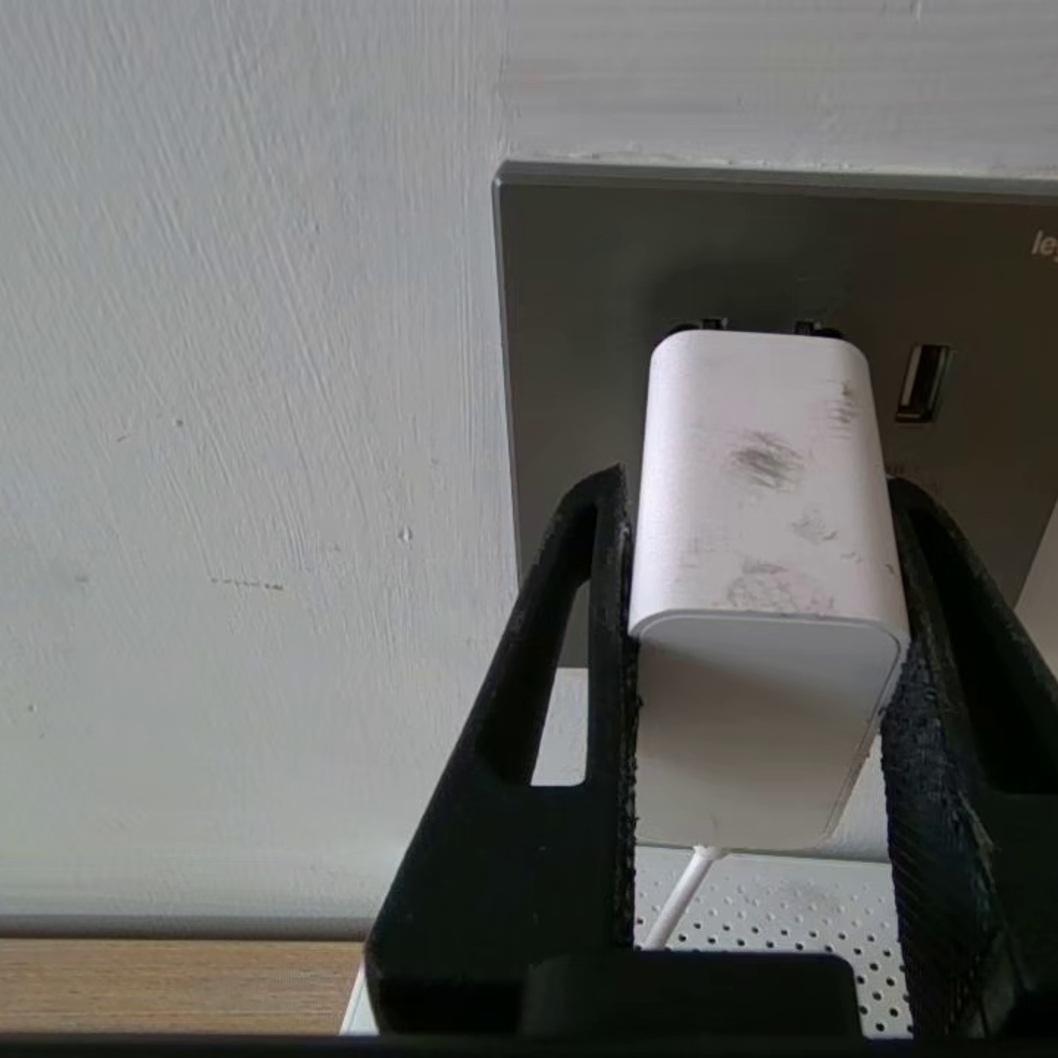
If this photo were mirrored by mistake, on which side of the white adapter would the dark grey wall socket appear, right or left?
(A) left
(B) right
A
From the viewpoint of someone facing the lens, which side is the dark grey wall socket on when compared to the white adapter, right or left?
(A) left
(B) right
A
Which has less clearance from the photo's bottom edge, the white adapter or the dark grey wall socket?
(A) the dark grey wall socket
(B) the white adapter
B
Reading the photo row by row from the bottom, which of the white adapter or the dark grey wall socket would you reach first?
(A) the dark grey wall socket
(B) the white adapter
B
